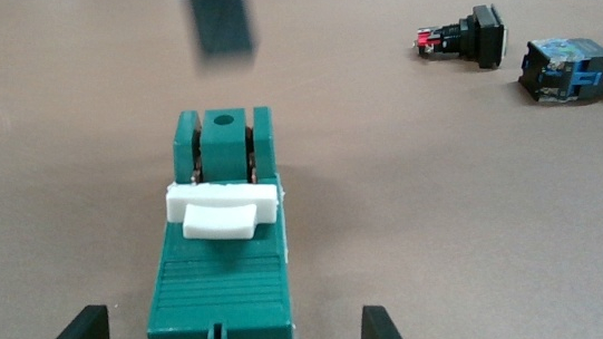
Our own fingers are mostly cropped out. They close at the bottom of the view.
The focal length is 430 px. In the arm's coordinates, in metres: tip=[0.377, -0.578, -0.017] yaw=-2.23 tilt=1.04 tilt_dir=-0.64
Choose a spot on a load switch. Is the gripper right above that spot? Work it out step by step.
Load switch: at (222, 264)
Spot straight below the gripper: (234, 332)
Error right in the picture ≈ -0.001 m
Error up in the picture ≈ 0.000 m
Picture right, in the arm's axes = (cos(yaw), sin(yaw)) = (cos(-2.23), sin(-2.23)) = (-0.612, -0.790)
Picture up, in the arm's axes = (-sin(yaw), cos(yaw)) = (0.790, -0.612)
Move = error right × picture right + error up × picture up = -0.001 × (-0.612, -0.790) + 0.000 × (0.790, -0.612) = (0.001, 0.001) m
New position = tip + move = (0.377, -0.578) + (0.001, 0.001) = (0.378, -0.577) m
Distance to move = √(0.001² + 0.001²) = 0.001 m
Lined up (within 0.02 m)? 0.001 < 0.02, so yes
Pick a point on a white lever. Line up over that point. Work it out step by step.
White lever: at (220, 209)
Spot straight below the gripper: (234, 332)
Error right in the picture ≈ -0.003 m
Error up in the picture ≈ 0.020 m
Picture right, in the arm's axes = (cos(yaw), sin(yaw)) = (cos(-2.23), sin(-2.23)) = (-0.612, -0.790)
Picture up, in the arm's axes = (-sin(yaw), cos(yaw)) = (0.790, -0.612)
Move = error right × picture right + error up × picture up = -0.003 × (-0.612, -0.790) + 0.020 × (0.790, -0.612) = (0.018, -0.010) m
New position = tip + move = (0.377, -0.578) + (0.018, -0.010) = (0.395, -0.588) m
Distance to move = √(0.018² + (-0.010)²) = 0.021 m
Lined up to begin with (within 0.02 m)? 0.021 ≥ 0.02, so no
